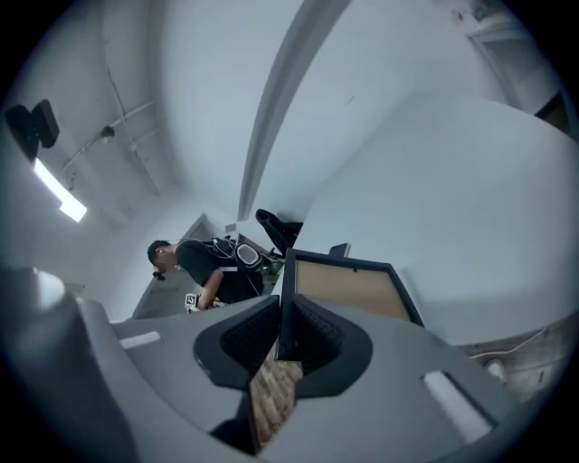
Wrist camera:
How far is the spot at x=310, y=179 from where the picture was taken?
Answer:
1295mm
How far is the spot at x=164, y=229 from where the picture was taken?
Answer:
2065mm
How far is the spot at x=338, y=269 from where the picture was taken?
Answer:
145mm
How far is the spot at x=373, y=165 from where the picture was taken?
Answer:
467mm
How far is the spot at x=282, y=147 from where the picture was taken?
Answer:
1137mm
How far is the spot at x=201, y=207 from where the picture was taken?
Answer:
2474mm
